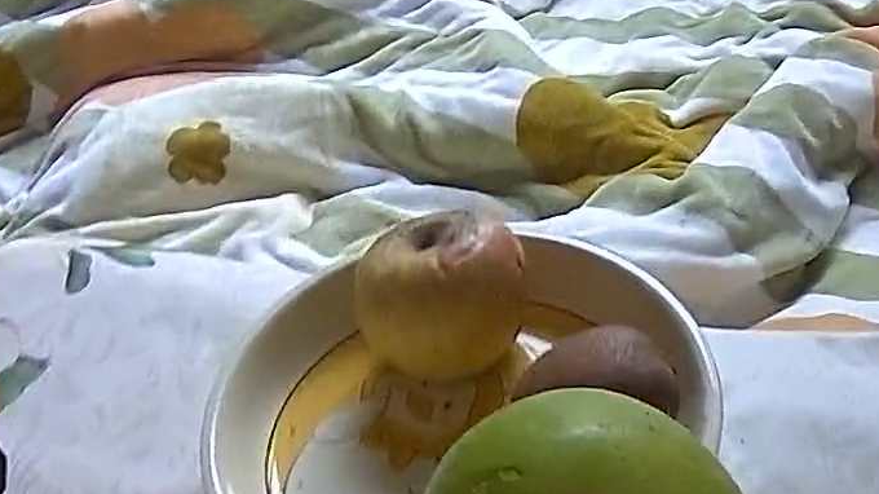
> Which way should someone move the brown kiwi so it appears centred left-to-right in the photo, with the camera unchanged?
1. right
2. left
2
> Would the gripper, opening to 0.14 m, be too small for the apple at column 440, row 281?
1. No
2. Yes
1
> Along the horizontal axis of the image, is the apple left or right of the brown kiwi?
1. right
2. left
2
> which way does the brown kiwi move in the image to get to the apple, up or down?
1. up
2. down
1
